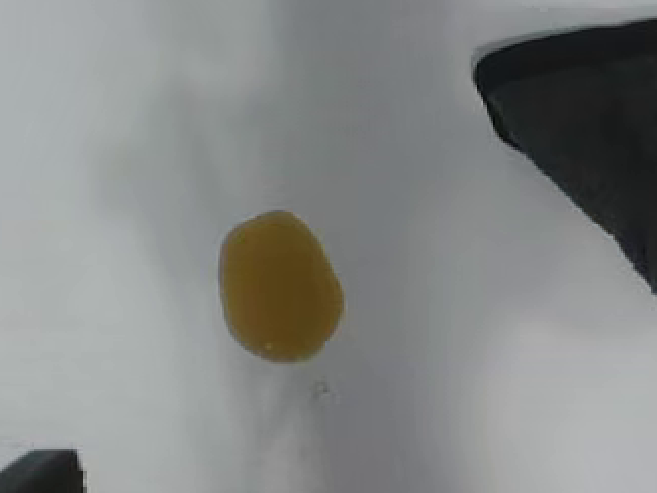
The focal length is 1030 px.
What's the distance between point (201, 453) and point (502, 227), in centimeters? Format: JSON
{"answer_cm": 11.6}
Quick one: how much further out is point (201, 453) than point (595, 47), in centimeters? Format: JSON
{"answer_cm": 6.3}
How far is point (599, 154) from where the picture was taken, in centimeters? Format: JSON
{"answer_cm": 24.3}
quick check: point (63, 59) or point (457, 265) closer to cam? Format: JSON
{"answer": "point (457, 265)"}
Distance of point (346, 360) relative to point (63, 59), in centimeters? Format: JSON
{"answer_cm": 13.1}
What's the depth to point (346, 360), in centimeters? Format: JSON
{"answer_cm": 28.9}
Not the pixel distance, the real one: how far is point (599, 154) from point (457, 265), in centimeters? Format: JSON
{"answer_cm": 5.0}
How far away does point (502, 227) sit from the point where this was shot, in centimeters? Format: JSON
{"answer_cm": 26.7}
